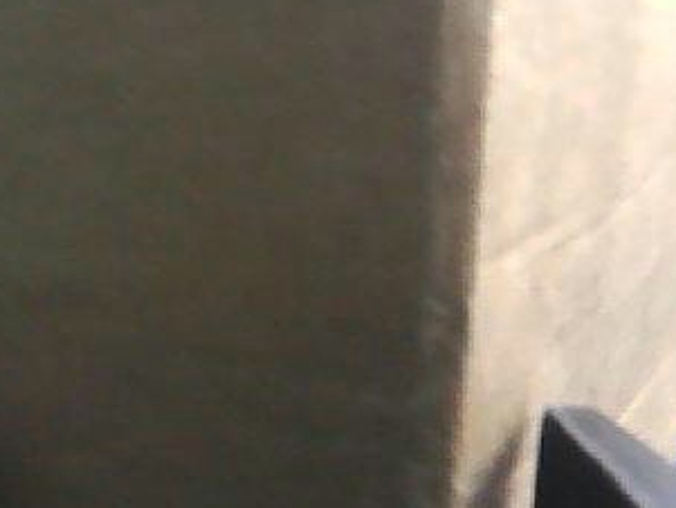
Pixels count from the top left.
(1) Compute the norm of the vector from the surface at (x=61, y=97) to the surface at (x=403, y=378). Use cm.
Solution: 4.1 centimeters
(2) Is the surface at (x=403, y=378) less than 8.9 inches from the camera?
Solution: yep
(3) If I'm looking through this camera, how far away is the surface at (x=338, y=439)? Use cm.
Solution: 10.4 centimeters
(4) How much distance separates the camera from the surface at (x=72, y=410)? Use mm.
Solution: 112 millimeters
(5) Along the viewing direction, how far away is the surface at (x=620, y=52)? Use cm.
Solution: 13.0 centimeters
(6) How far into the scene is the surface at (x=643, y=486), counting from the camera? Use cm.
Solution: 10.0 centimeters
